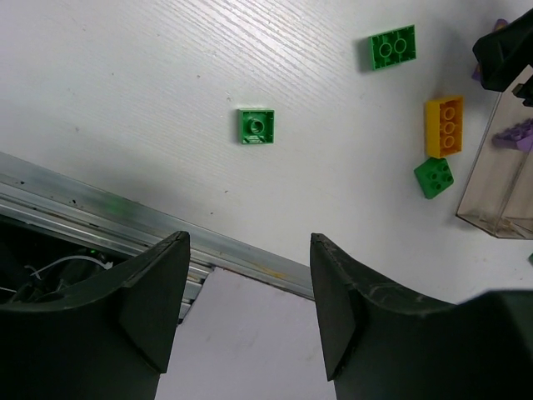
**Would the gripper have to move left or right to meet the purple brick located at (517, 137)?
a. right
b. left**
a.

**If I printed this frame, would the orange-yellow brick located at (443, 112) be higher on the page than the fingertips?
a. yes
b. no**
a.

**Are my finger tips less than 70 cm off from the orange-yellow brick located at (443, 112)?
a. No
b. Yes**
b.

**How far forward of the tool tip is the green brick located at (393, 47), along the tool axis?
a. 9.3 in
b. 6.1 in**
a.

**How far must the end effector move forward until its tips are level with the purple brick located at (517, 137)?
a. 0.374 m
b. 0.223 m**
b.

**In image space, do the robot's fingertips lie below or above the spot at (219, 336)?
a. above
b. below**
a.

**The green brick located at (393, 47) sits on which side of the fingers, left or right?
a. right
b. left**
a.

